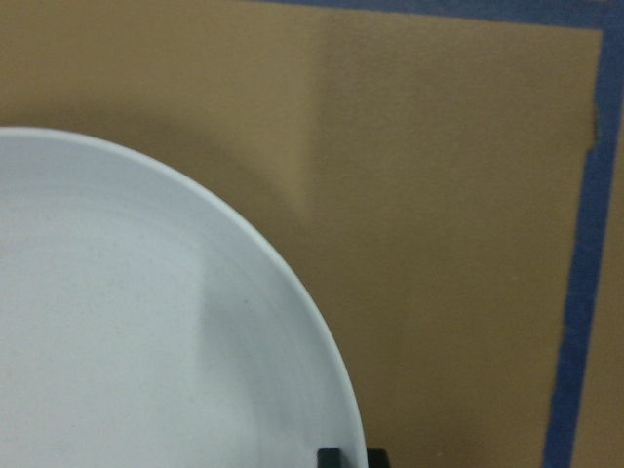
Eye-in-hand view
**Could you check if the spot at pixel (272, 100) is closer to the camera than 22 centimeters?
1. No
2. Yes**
2.

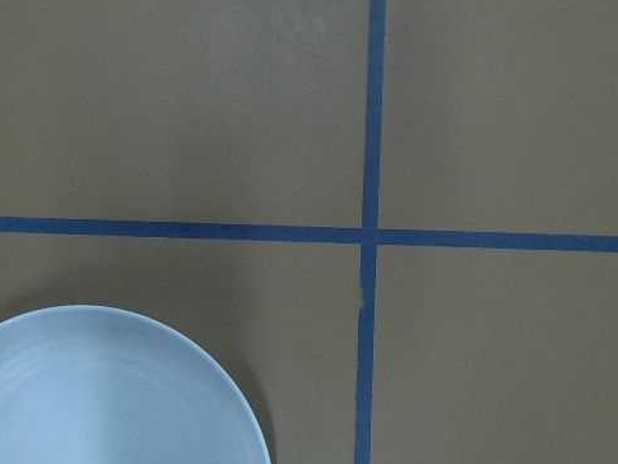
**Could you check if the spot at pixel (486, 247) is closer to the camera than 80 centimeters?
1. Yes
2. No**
1.

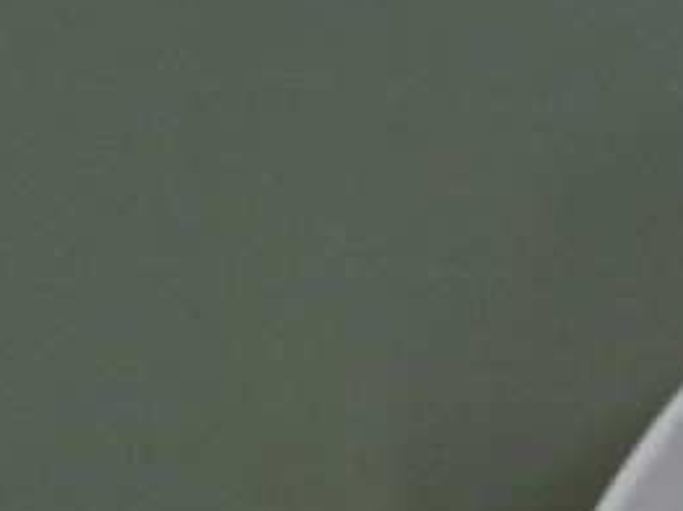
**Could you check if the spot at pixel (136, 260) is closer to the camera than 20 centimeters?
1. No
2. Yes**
2.

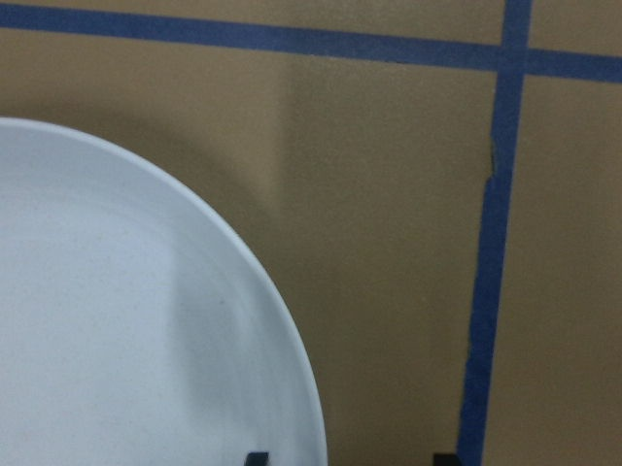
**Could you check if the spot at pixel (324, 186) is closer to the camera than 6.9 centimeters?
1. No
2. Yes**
1.

